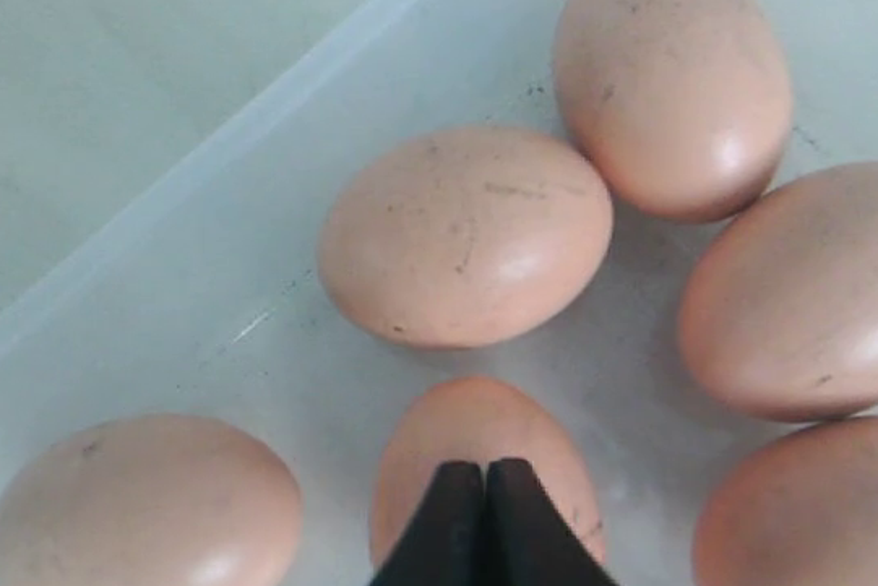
the smooth brown egg @ (844, 551) less than 4 centimetres from the end effector fingertips
(A) No
(B) Yes
=> A
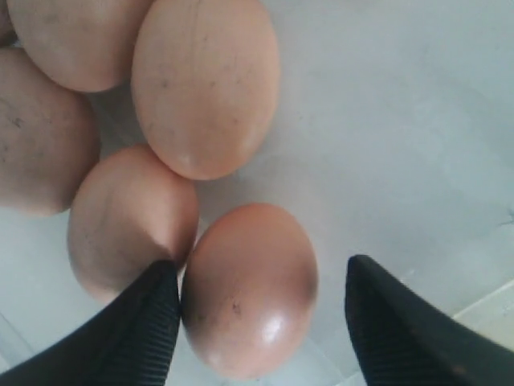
the smooth brown egg @ (134, 215) less than 10 centimetres from the end effector fingertips
(A) Yes
(B) No
=> A
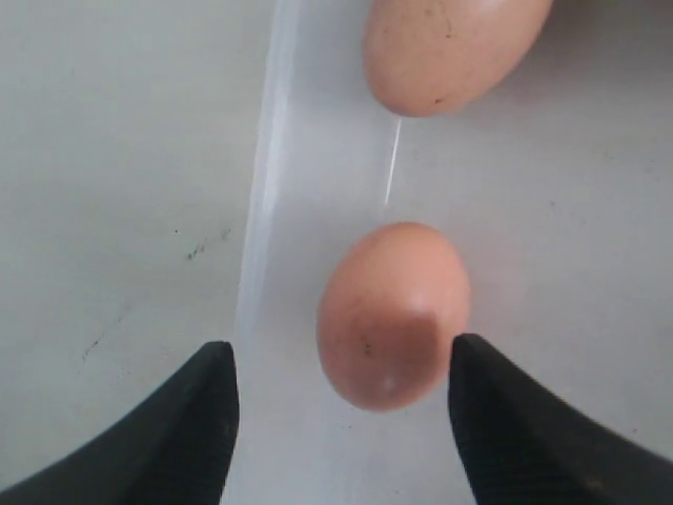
the brown egg @ (393, 310) less than 4.7 centimetres from the end effector fingertips
(A) Yes
(B) No
=> A
